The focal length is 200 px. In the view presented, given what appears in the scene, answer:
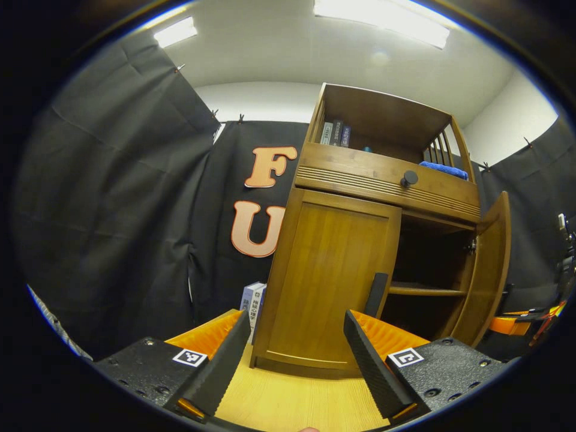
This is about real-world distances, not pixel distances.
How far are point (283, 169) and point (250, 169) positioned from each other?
0.655 ft

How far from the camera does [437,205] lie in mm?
396

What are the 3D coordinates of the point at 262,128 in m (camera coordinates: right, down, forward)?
(-0.178, -0.665, 1.164)

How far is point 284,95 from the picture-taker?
1.745 m

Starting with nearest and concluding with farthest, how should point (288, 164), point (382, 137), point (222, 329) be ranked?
point (222, 329) < point (382, 137) < point (288, 164)

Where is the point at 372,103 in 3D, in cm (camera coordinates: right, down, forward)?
(35.7, -56.2, 64.5)

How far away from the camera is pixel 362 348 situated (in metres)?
0.089

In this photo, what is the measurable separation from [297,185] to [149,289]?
892 mm

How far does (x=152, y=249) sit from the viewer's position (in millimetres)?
757

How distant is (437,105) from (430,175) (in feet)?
7.650

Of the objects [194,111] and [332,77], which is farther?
[332,77]

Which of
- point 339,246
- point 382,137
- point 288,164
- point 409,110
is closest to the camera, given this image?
point 339,246

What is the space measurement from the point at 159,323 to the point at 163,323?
2.9 cm

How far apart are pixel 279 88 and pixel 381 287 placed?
2381 mm

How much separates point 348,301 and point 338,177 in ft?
1.127

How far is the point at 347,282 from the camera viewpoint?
0.399 meters

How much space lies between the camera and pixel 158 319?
0.694 m

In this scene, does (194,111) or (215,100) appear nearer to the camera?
(194,111)

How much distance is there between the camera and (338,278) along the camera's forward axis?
40.4cm

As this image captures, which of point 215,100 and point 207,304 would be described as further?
point 215,100

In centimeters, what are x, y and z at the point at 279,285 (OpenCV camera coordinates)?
(-2.0, 18.3, 41.6)

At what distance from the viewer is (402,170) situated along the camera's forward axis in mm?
439

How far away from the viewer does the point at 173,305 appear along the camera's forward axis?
2.641 feet
